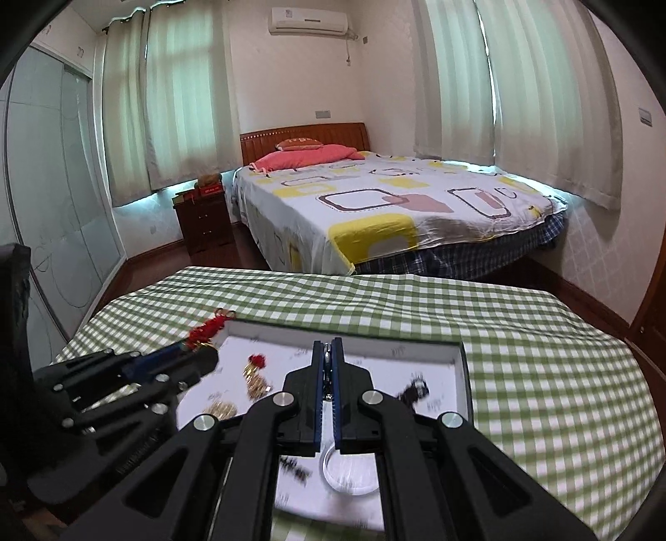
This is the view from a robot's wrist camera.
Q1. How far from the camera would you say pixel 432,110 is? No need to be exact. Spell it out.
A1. Five feet.

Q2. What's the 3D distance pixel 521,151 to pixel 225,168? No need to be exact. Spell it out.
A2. Eight feet.

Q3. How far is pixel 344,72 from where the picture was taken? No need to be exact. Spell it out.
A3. Seven feet.

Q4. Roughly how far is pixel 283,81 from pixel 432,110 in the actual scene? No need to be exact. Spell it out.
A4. Five feet.

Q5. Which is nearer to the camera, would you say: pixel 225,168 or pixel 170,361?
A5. Pixel 170,361.

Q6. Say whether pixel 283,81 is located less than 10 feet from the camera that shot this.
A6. Yes.

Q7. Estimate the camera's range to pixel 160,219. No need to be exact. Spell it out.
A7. Seven feet.

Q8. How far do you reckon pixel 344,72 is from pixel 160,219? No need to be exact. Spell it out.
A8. Eight feet.

